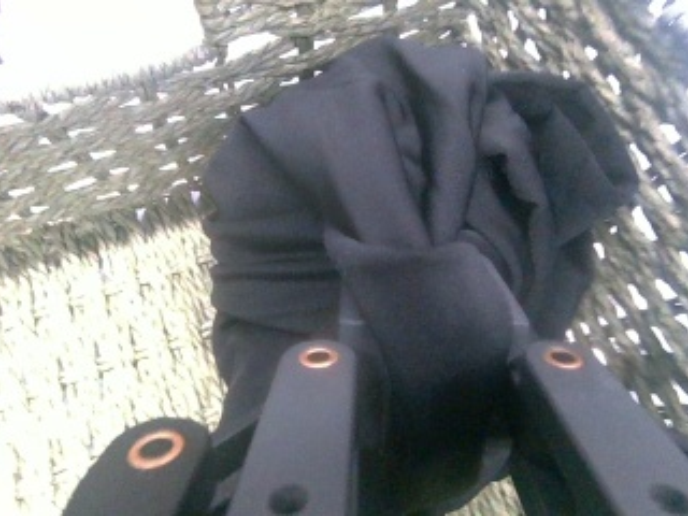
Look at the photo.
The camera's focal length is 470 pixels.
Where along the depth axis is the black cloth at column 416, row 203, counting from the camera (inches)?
About 3.5 inches.
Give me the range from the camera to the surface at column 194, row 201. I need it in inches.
7.5 inches from the camera.
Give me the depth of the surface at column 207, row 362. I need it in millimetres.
Close to 170 millimetres.
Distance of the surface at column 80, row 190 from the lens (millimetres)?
172 millimetres or so.
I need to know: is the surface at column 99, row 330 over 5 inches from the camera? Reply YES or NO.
YES
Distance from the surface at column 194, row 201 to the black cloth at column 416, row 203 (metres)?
Approximately 0.127 metres.
